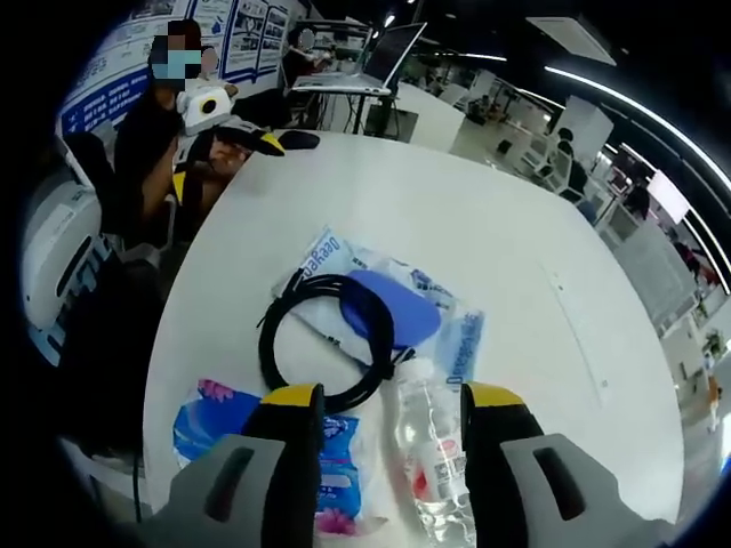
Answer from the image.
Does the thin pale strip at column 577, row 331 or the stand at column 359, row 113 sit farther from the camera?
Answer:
Farther: the stand
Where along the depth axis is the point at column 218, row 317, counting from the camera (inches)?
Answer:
7.9 in from the camera.
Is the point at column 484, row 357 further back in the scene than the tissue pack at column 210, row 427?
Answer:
yes
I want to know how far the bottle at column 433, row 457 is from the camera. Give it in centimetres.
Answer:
Somewhere near 12.9 cm.
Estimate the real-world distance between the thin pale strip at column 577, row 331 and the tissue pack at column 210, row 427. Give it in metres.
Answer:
approx 0.491 m
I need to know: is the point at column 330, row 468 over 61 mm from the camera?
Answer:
yes
